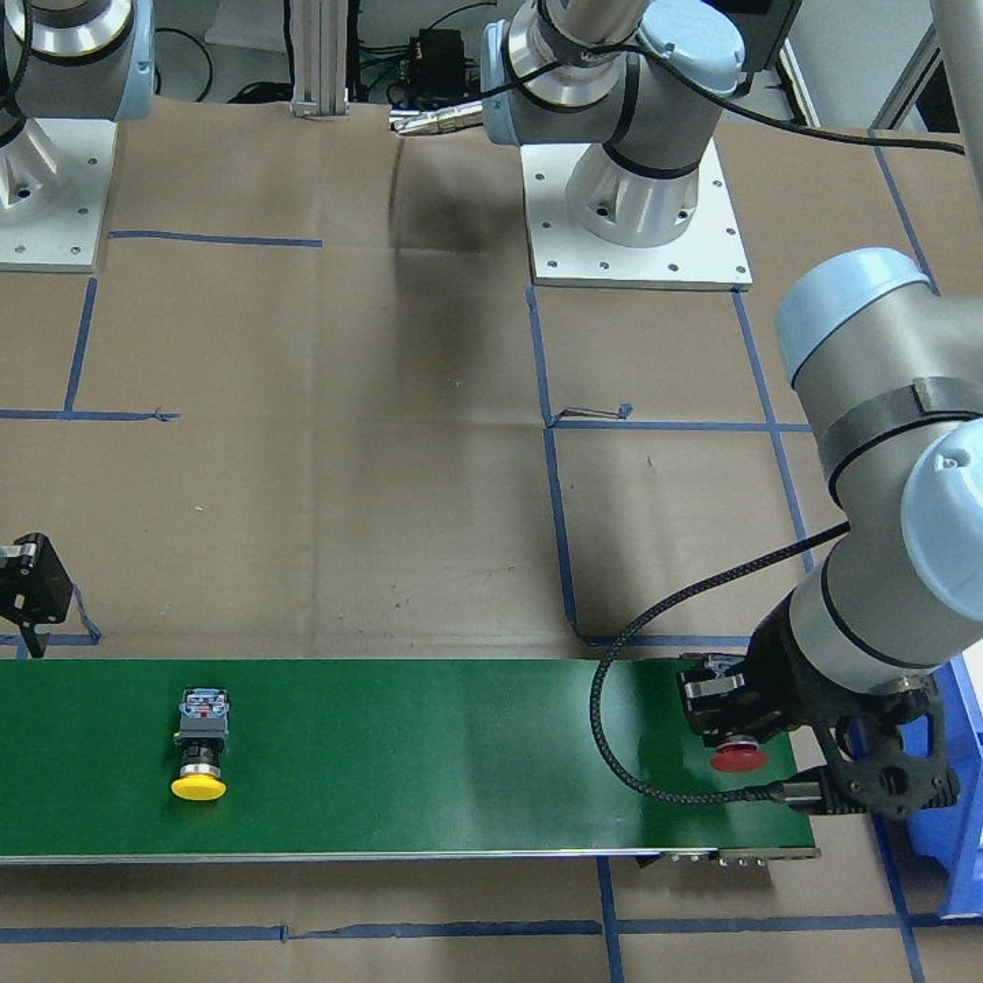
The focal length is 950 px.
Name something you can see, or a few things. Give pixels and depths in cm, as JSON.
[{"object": "aluminium frame post", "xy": [320, 29], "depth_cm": 108.9}]
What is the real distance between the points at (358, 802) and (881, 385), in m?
0.470
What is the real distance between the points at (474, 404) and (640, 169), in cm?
31.7
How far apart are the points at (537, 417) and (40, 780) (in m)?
0.579
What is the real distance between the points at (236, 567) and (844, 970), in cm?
59.9
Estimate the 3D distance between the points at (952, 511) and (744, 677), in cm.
20.8
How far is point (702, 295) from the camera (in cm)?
108.6
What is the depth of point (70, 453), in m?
0.939
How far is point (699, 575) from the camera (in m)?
0.910
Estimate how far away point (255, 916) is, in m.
0.739
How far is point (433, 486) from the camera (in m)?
0.941
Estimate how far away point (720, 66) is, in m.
0.921
